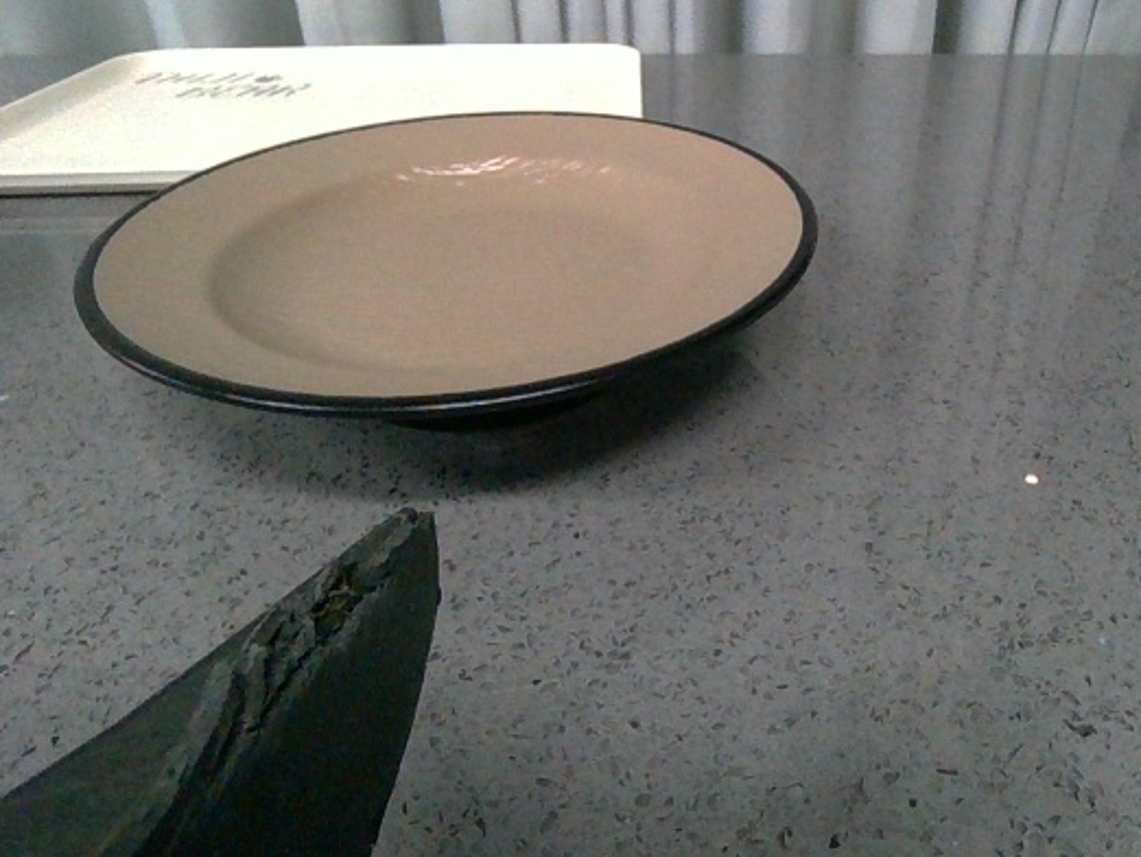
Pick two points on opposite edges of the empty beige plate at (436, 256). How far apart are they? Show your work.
Physical size ~ 21.0 cm
Edge pixels: (74, 288), (814, 251)
Size in pixels = sqrt((814 - 74)**2 + (288 - 251)**2) = 741 px
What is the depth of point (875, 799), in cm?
16.2
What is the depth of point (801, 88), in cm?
61.2
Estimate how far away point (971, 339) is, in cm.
31.2
